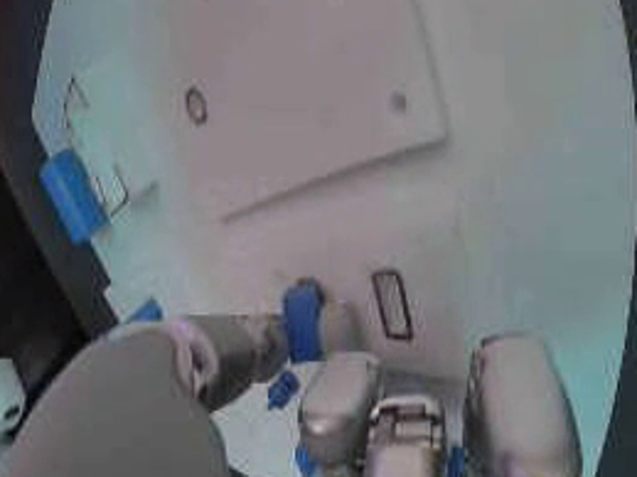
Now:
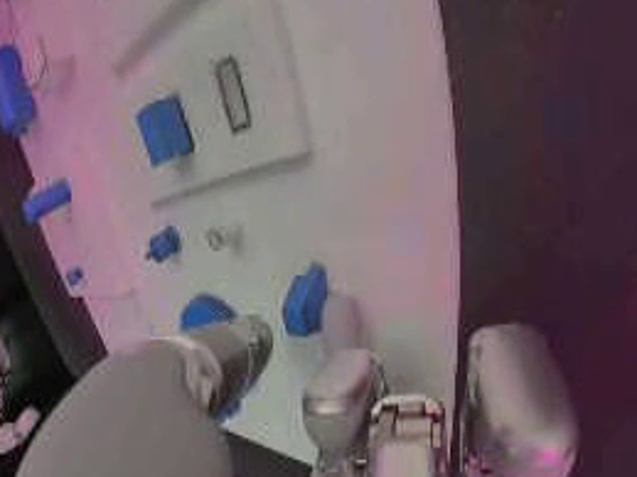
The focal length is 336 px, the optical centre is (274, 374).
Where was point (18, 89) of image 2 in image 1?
[87, 202]
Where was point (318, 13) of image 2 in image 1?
[503, 242]
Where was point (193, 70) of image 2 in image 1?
[336, 257]
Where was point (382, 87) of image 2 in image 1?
[558, 333]
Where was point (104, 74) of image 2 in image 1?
[201, 213]
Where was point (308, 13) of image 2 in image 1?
[491, 239]
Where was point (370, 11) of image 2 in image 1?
[562, 258]
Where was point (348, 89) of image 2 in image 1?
[522, 325]
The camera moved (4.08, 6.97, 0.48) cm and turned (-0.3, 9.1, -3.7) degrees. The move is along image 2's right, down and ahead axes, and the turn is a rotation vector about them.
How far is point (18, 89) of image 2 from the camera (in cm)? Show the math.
In image 1: (87, 202)
Lens distortion: too large to triangulate
Estimated depth ~ 18.9 cm
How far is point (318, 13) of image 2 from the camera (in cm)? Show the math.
In image 1: (503, 242)
Lens distortion: too large to triangulate
Estimated depth ~ 8.7 cm
